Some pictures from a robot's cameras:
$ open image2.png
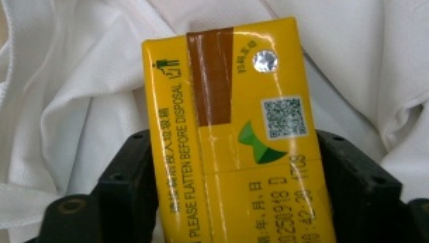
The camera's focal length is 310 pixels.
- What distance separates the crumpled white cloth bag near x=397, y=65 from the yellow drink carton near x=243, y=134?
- Approx. 11.0cm
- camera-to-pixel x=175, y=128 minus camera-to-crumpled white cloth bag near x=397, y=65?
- Approx. -7.1cm
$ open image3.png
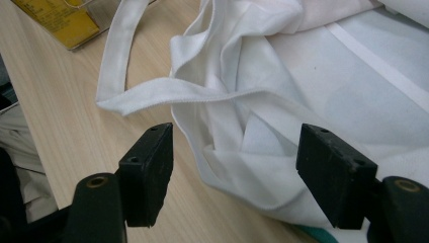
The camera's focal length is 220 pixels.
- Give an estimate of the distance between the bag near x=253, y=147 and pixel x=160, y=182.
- Approx. 8.9cm
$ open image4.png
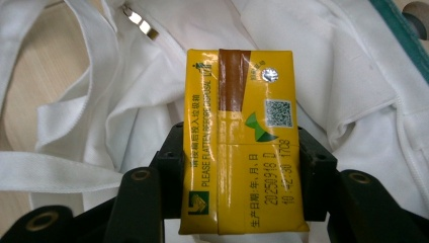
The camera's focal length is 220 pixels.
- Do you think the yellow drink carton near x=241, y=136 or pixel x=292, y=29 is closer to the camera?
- The yellow drink carton near x=241, y=136
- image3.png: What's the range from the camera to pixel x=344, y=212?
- Approx. 6.9cm
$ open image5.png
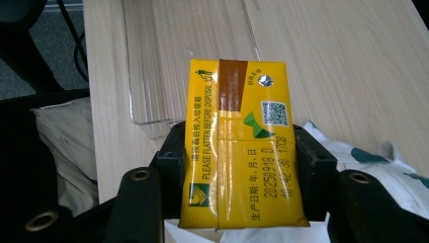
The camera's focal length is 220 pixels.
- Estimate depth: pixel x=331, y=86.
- Approx. 35.4cm
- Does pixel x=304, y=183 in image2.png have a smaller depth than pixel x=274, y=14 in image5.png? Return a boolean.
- True
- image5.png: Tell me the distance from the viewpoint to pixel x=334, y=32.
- Approx. 38.9cm
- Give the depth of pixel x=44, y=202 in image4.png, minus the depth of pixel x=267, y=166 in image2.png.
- 6.6cm
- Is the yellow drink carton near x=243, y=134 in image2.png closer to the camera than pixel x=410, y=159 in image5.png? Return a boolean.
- True
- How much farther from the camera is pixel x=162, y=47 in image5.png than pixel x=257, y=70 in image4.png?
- 26.5cm
